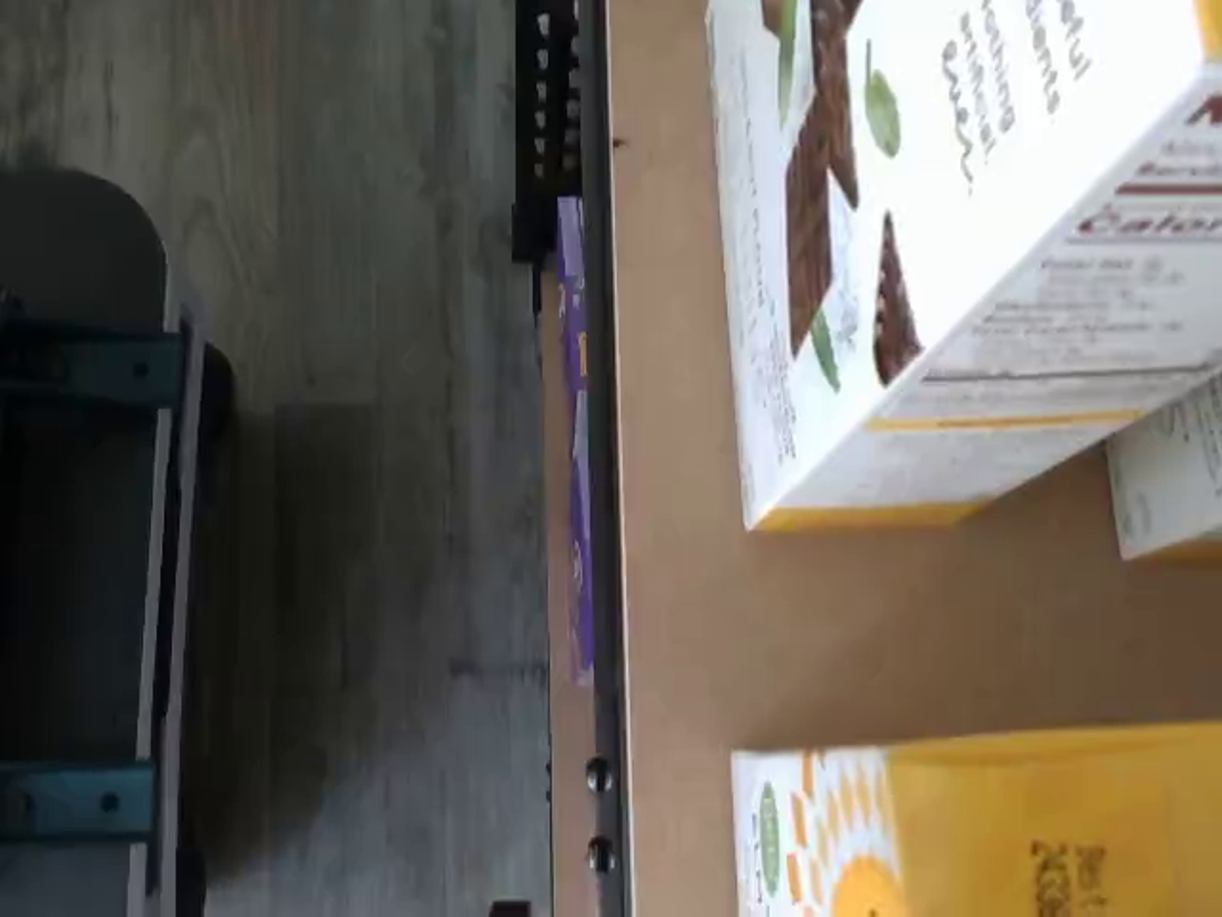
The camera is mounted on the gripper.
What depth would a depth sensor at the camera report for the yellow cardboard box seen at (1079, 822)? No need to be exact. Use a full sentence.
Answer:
The depth of the yellow cardboard box seen at (1079, 822) is 5 in.
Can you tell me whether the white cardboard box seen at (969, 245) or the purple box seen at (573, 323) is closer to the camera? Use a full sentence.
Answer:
Between the white cardboard box seen at (969, 245) and the purple box seen at (573, 323), the one closer to the camera is the white cardboard box.
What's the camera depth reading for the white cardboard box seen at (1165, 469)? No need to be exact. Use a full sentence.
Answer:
The camera depth at the white cardboard box seen at (1165, 469) is 11 in.
